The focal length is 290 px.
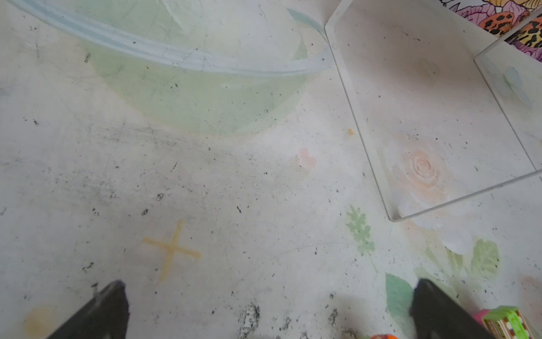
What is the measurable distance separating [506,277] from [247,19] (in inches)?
13.10

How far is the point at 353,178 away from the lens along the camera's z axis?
250mm

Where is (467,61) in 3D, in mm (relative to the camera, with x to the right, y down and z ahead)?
(296, -154, 423)

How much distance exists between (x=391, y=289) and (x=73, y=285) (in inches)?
8.01

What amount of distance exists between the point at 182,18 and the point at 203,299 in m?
0.200

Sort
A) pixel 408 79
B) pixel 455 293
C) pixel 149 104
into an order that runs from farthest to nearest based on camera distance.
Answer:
1. pixel 408 79
2. pixel 455 293
3. pixel 149 104

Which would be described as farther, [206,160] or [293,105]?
[293,105]

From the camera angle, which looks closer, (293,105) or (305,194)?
(305,194)

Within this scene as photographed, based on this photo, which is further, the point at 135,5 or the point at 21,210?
the point at 135,5

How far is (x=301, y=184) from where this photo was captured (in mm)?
226

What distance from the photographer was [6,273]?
142mm

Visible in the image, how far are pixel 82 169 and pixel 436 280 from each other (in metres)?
0.267

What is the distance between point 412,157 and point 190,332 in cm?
24.1

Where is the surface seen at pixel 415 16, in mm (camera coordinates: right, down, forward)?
(215, -214, 410)

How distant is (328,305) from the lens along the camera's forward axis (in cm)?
20.2

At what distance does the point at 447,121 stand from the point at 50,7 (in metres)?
0.396

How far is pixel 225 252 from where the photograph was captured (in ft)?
0.609

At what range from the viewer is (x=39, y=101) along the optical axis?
170 millimetres

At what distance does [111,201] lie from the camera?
169 millimetres

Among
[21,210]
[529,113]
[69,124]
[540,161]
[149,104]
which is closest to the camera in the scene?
[21,210]

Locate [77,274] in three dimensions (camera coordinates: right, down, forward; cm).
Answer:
(-9.7, 4.8, 15.2)

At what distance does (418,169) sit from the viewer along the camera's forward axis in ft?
0.946

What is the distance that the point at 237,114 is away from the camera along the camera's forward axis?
22.3 centimetres
